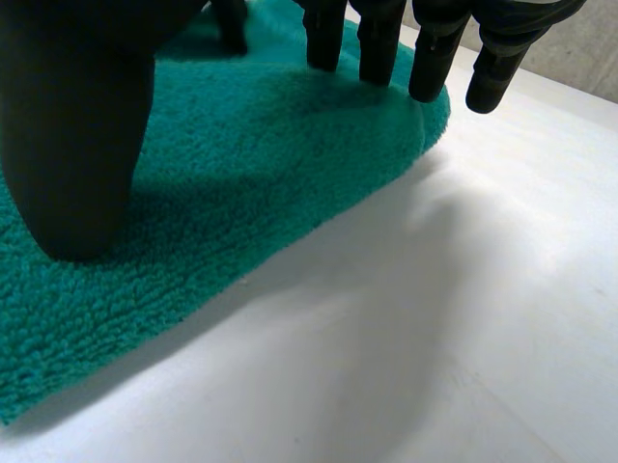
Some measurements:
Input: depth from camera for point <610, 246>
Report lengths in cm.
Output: 19.3
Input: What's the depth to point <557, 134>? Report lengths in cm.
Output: 32.4
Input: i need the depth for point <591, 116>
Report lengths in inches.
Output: 15.8
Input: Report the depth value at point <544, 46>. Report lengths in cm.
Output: 53.9
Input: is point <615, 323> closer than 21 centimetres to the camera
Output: yes
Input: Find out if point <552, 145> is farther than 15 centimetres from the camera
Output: yes
